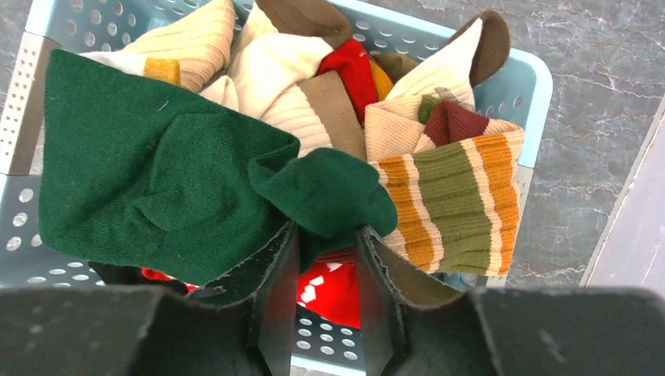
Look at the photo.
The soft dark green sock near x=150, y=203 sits 0.07 m from the gripper's fingertips.
